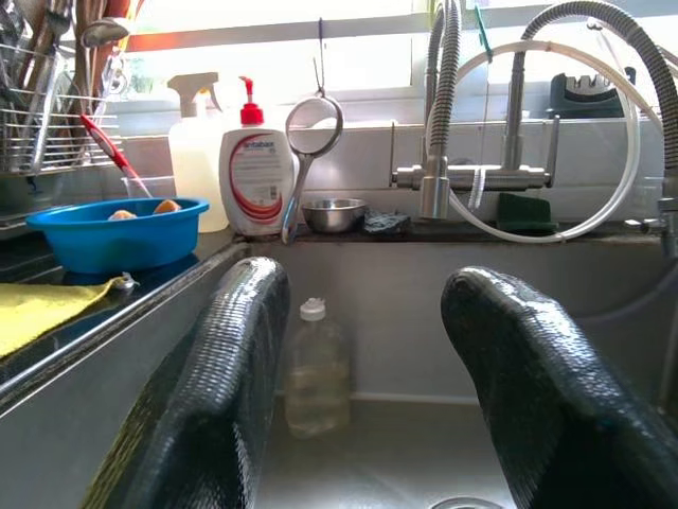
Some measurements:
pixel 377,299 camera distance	569 mm
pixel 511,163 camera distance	507 mm
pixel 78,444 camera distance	263 mm
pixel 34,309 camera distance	327 mm
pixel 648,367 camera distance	536 mm
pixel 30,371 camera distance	242 mm
